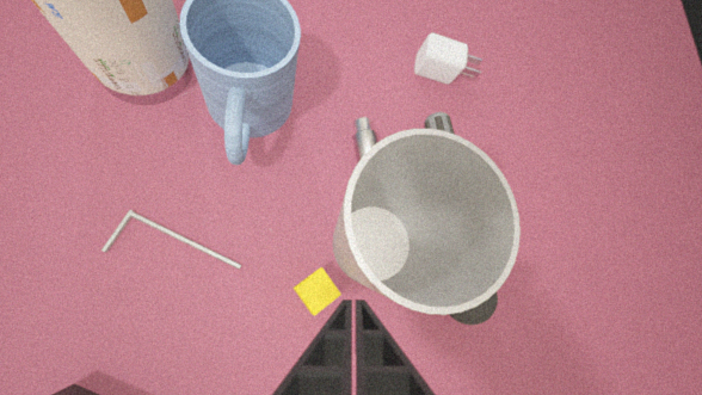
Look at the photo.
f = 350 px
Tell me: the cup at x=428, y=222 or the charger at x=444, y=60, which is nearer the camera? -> The cup is closest.
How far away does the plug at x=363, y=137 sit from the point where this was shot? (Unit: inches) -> I'd estimate 10.8 in.
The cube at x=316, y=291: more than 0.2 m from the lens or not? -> Yes
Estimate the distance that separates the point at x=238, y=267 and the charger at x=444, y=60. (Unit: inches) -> Straight line: 9.1 in.
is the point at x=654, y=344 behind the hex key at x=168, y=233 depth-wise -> Yes
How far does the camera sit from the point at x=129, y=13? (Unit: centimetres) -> Somewhere near 18.7 cm.
